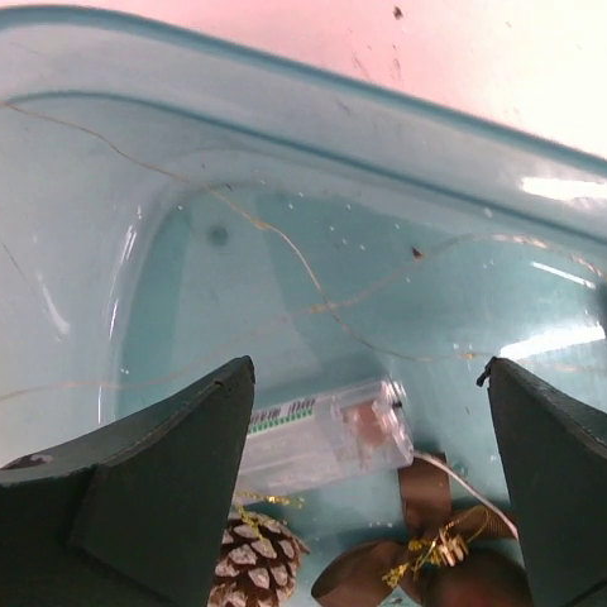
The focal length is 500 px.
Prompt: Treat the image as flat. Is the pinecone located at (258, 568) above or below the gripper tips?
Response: below

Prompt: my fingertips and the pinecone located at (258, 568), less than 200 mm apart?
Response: yep

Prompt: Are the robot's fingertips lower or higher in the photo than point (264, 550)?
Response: higher

